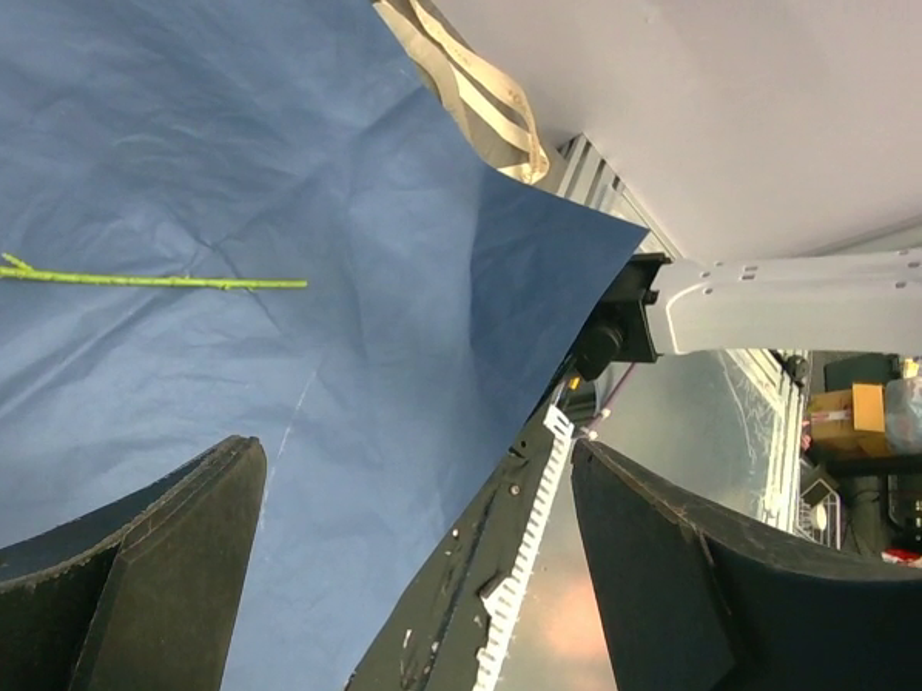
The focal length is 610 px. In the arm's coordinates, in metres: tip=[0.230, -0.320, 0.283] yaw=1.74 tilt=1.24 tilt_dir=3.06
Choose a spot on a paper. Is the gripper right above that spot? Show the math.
Paper: at (244, 139)
Where the gripper would land: (153, 508)
Gap right in the picture ~ 0.030 m
Gap up in the picture ~ 0.263 m
Picture right, in the arm's axes = (cos(yaw), sin(yaw)) = (cos(1.74), sin(1.74)) = (-0.168, 0.986)
Picture up, in the arm's axes = (-sin(yaw), cos(yaw)) = (-0.986, -0.168)
Move = gap right * picture right + gap up * picture up = 0.030 * (-0.168, 0.986) + 0.263 * (-0.986, -0.168) = (-0.264, -0.015) m
Target = tip + move = (0.230, -0.320) + (-0.264, -0.015) = (-0.034, -0.335) m
Distance to move = sqrt((-0.264)**2 + (-0.015)**2) = 0.264 m
Lined up (within 0.02 m)? 0.264 >= 0.02, so no
